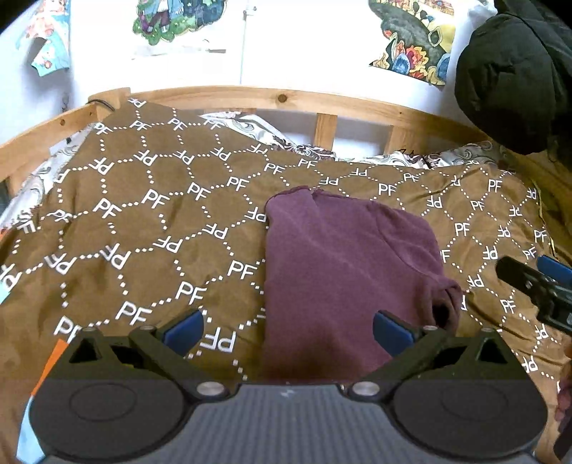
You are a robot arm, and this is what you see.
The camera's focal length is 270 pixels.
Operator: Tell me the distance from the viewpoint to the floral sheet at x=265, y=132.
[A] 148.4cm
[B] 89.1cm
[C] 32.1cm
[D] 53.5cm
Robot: D
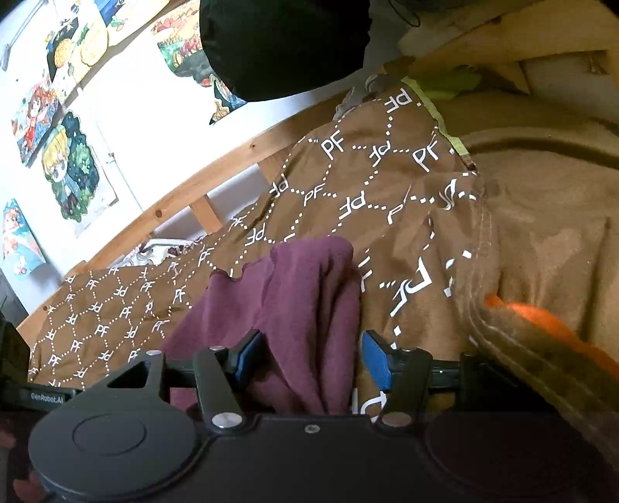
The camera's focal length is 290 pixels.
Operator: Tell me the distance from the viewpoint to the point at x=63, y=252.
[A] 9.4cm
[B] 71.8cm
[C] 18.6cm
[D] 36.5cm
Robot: B
